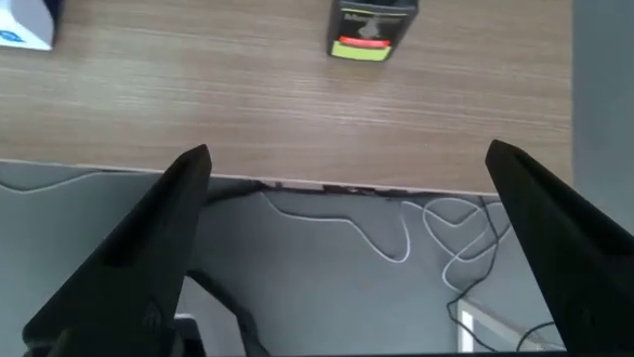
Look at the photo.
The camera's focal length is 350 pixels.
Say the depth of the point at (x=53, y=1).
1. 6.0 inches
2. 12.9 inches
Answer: 2
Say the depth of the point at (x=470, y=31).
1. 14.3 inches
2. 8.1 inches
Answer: 1
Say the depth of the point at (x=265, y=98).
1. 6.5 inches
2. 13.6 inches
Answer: 2
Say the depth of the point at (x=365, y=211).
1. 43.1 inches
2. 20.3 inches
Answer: 1
